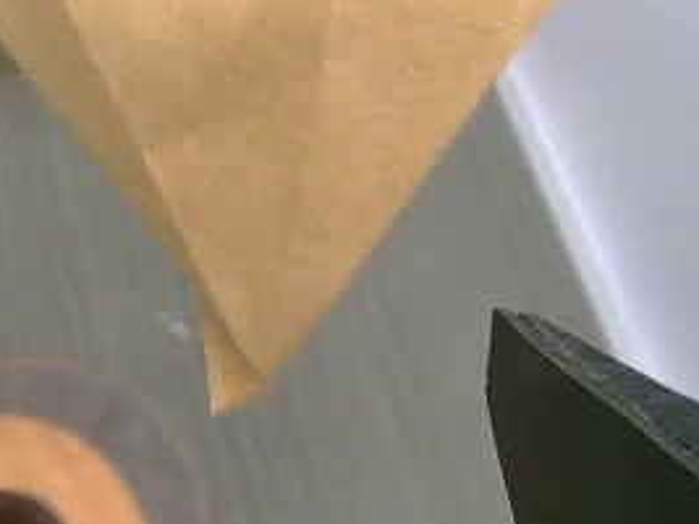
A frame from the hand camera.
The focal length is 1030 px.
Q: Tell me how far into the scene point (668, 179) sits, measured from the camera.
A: It's about 75.8 cm away.
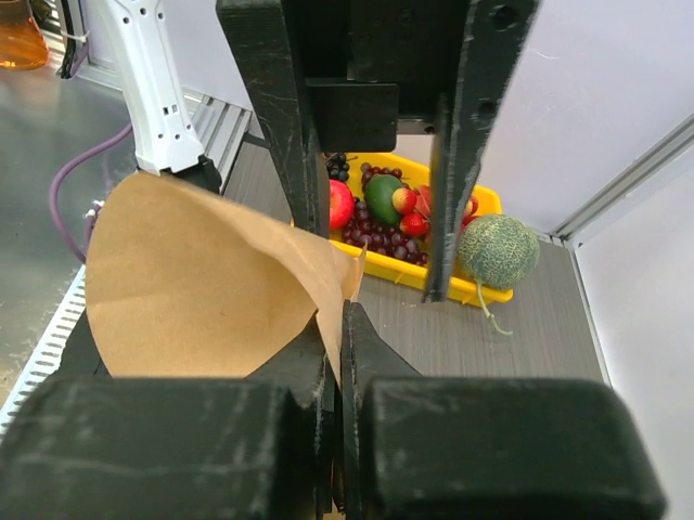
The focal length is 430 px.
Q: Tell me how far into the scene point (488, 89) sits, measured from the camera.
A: It's about 14.2 cm away.
